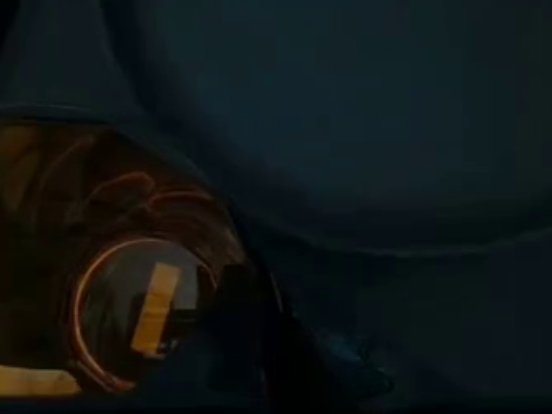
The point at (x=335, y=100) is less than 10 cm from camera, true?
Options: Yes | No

No

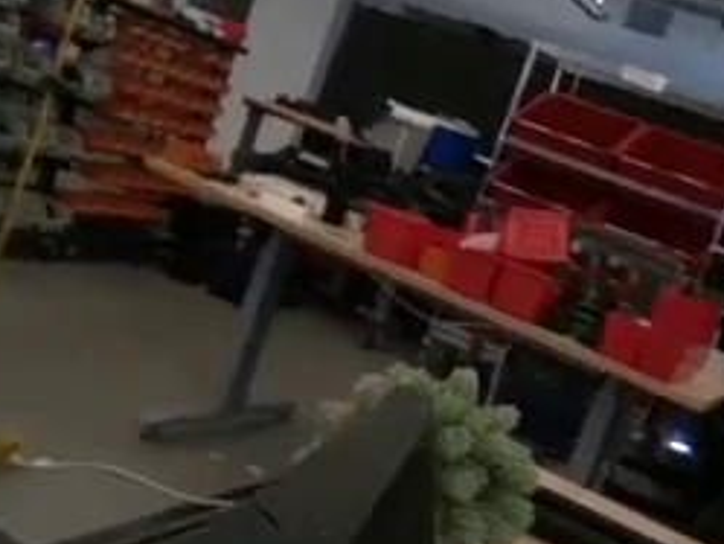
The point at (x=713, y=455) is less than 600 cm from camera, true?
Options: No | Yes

Yes

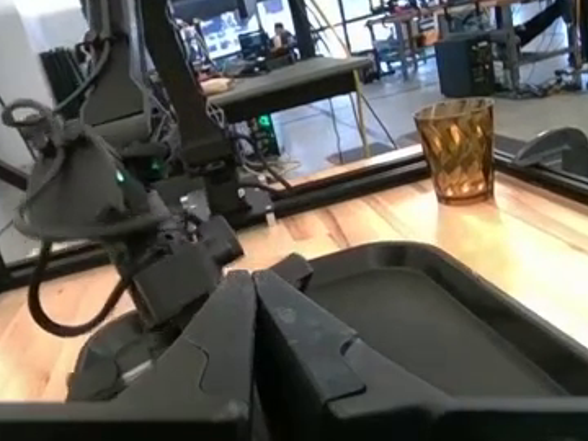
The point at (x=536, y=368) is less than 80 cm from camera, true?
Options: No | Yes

Yes

